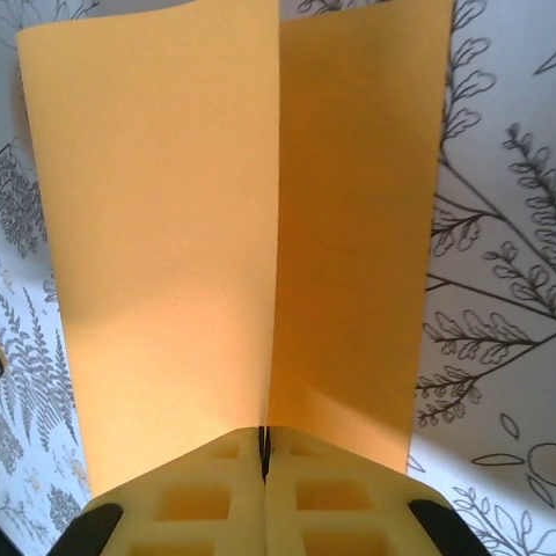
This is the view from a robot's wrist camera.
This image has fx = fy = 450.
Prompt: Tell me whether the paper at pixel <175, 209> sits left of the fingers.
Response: yes

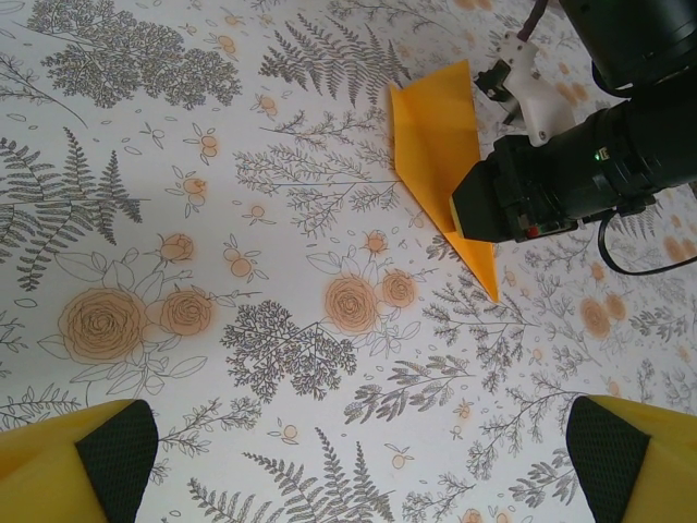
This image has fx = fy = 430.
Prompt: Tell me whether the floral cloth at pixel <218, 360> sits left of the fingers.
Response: yes

